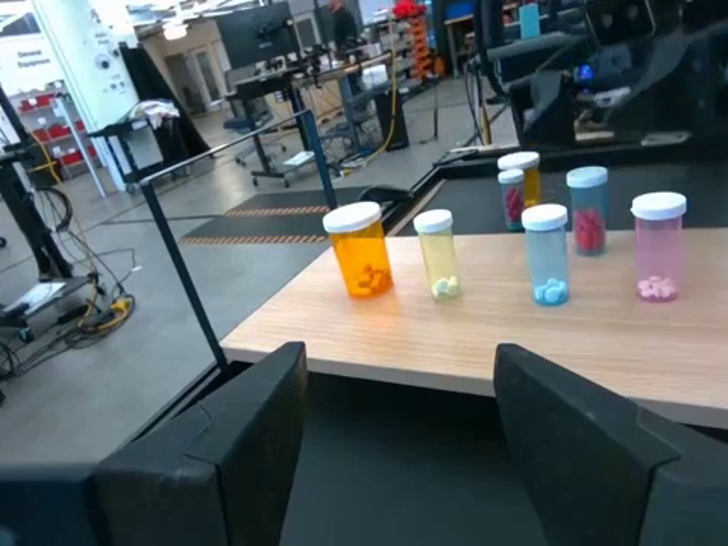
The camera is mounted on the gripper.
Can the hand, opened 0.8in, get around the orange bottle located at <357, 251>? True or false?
False
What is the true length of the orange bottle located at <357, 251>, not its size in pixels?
~2.9in
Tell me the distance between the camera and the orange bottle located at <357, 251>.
~14.8in
